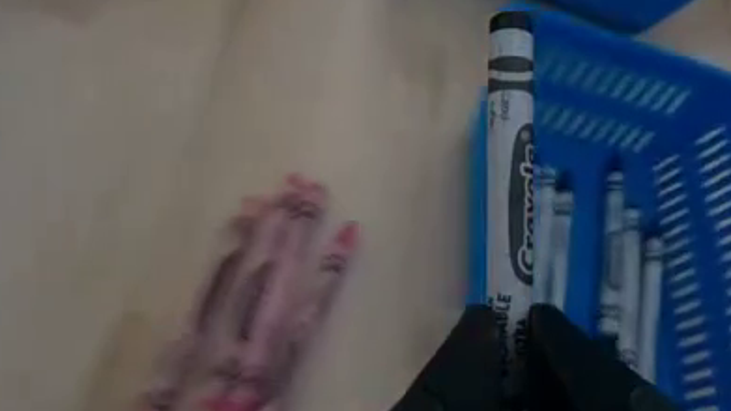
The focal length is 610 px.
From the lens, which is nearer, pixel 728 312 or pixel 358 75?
pixel 728 312

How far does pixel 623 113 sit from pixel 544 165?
0.04 m

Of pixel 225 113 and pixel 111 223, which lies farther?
pixel 225 113

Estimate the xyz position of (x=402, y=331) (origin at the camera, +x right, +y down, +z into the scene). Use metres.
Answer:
(0.014, 0.045, 0.215)

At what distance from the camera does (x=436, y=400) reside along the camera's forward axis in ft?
0.22

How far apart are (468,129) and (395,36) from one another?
5.5 cm

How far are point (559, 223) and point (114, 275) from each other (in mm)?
164

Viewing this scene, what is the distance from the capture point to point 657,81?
0.787 feet

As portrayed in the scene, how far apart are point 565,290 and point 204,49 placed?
6.75 inches

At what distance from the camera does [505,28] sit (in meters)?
0.10

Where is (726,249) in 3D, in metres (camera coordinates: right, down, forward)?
(0.141, 0.017, 0.219)

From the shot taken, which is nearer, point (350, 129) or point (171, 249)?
point (171, 249)

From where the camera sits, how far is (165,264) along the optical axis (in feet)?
0.68

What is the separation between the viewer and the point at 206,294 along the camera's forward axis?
8.02 inches

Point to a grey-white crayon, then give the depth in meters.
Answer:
[509, 154], 0.099 meters

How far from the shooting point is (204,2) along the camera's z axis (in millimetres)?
263

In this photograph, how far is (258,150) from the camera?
23.7 cm

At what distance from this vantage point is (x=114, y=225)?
0.693 feet
